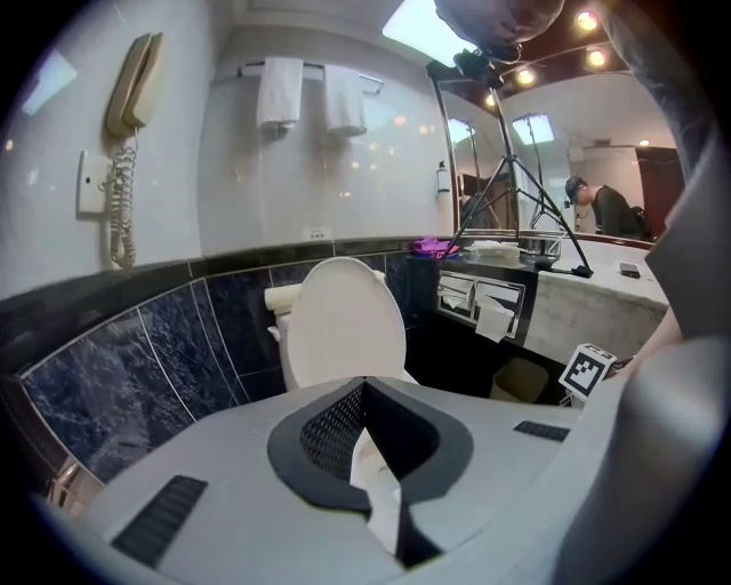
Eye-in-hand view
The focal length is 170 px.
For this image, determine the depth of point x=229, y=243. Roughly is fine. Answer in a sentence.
It's about 478 millimetres away.
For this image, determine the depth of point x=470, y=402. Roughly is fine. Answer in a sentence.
It's about 65 millimetres away.
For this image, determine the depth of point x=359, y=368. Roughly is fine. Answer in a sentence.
It's about 487 millimetres away.
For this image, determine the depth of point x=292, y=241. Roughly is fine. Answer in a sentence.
It's about 568 millimetres away.
